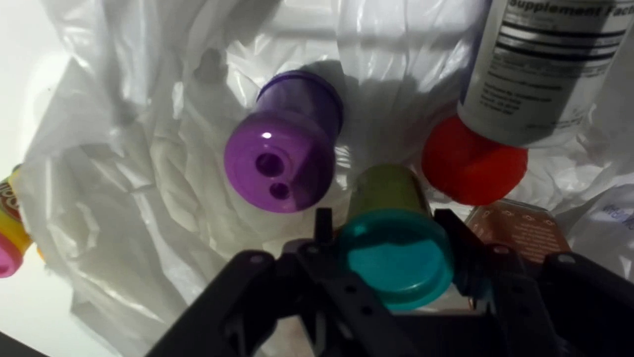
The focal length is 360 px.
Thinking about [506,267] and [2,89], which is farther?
[2,89]

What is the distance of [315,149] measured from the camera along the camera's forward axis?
0.460ft

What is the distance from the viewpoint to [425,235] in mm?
140

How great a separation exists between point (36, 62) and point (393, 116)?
0.629 feet

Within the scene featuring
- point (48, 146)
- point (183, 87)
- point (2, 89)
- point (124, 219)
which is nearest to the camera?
point (48, 146)

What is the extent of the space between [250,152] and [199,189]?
6.1cm

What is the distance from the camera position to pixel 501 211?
0.658 ft

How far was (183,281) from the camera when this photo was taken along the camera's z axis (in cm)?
13.4

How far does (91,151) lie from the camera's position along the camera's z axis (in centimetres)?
12.4

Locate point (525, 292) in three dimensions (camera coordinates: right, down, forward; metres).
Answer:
(0.054, 0.029, 0.095)

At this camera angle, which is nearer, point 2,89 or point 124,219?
point 124,219

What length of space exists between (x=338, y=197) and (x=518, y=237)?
9.7cm

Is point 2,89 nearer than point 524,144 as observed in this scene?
No

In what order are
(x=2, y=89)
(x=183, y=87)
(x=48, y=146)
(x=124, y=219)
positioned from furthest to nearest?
(x=2, y=89) > (x=183, y=87) > (x=124, y=219) > (x=48, y=146)

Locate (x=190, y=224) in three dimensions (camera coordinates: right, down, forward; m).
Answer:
(-0.058, 0.020, 0.165)

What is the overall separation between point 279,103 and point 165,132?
5.3 centimetres

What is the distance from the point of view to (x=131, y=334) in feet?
0.415

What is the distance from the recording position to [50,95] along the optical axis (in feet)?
0.683

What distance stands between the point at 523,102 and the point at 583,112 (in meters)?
0.022

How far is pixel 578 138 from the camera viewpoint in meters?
0.175

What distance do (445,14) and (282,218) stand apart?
5.64 inches

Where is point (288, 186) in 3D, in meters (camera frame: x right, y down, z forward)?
(-0.013, 0.002, 0.147)

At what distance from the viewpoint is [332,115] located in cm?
16.9
